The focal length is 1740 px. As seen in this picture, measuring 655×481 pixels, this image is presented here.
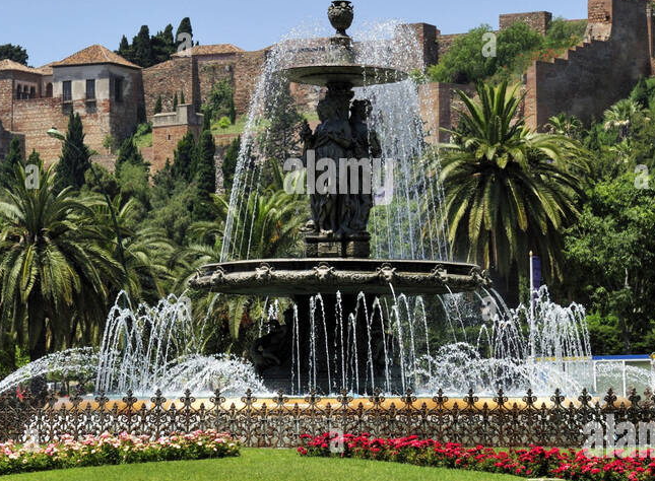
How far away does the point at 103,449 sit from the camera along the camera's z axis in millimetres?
21462

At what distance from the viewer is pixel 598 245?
62.4 meters

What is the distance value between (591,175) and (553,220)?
1524cm

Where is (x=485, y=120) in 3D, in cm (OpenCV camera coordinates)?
(427, -324, 4679)

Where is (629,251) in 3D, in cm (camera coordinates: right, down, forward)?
(1068, 38, 6157)

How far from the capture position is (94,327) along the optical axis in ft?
149

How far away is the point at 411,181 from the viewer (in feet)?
176

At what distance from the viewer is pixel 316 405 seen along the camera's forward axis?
75.8 ft

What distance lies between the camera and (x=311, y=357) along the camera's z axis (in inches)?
1017

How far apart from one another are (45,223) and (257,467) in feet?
81.6

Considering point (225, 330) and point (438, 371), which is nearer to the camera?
point (438, 371)

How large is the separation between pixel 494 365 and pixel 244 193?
3873 centimetres

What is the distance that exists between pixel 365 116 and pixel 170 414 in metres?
6.14

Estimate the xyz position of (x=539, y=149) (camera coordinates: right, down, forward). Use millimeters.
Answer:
(5836, -2499, 47789)

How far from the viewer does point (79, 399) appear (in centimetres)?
2495

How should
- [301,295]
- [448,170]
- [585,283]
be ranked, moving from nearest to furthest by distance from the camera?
[301,295]
[448,170]
[585,283]

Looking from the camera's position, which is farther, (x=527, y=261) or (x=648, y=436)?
(x=527, y=261)

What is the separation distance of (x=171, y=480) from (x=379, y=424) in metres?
3.65

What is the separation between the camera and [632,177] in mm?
68159

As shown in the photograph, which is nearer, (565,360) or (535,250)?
(565,360)

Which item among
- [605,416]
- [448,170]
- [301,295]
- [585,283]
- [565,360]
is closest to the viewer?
[605,416]

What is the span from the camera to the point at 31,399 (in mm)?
26550

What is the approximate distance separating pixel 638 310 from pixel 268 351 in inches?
1513
